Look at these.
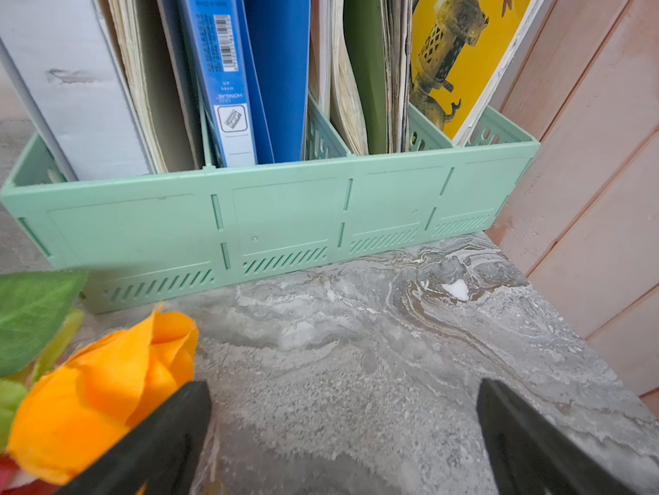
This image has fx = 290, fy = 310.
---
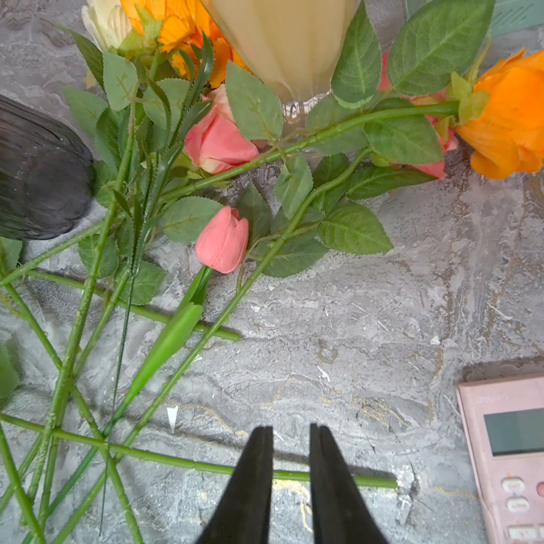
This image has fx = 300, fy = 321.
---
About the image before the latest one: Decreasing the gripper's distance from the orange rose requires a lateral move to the left.
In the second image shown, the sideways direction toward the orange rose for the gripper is right.
